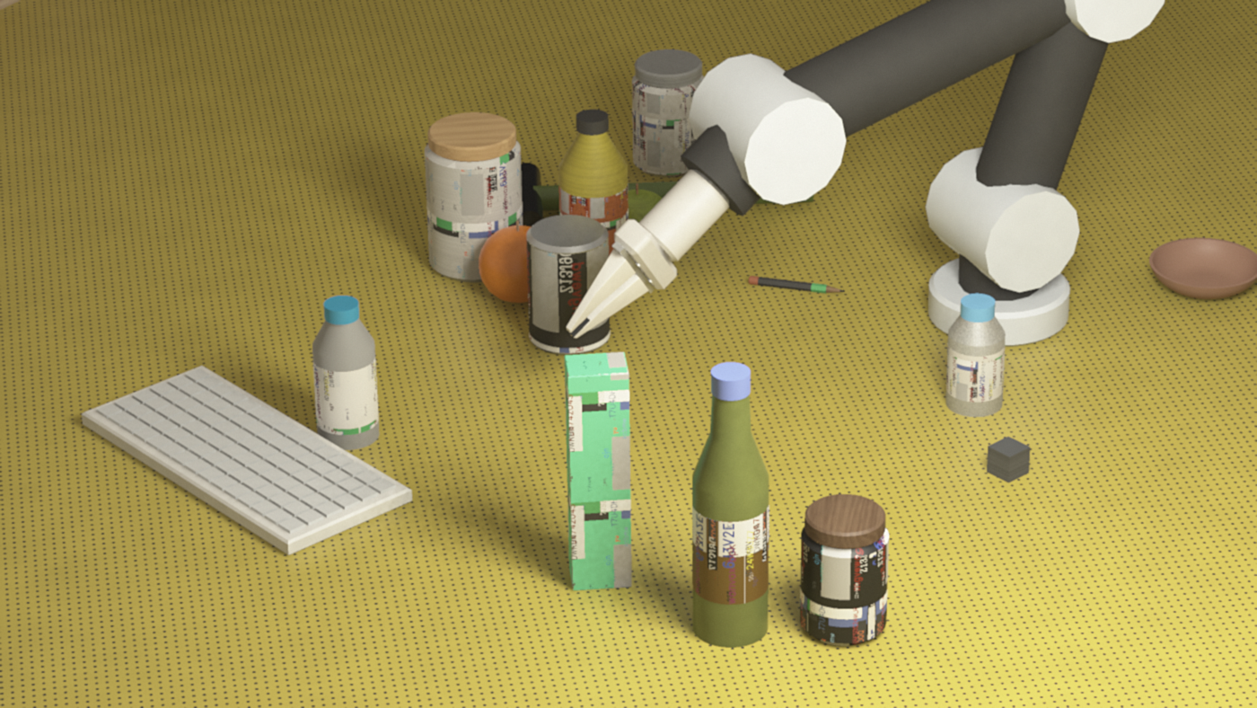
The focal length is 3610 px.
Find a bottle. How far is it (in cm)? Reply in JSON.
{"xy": [975, 358], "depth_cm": 314.3}
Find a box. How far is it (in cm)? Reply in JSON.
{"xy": [598, 470], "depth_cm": 287.3}
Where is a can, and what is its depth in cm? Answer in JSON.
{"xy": [564, 281], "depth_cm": 324.0}
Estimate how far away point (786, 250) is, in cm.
346.4
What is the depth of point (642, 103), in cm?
357.8
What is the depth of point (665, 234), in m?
3.118
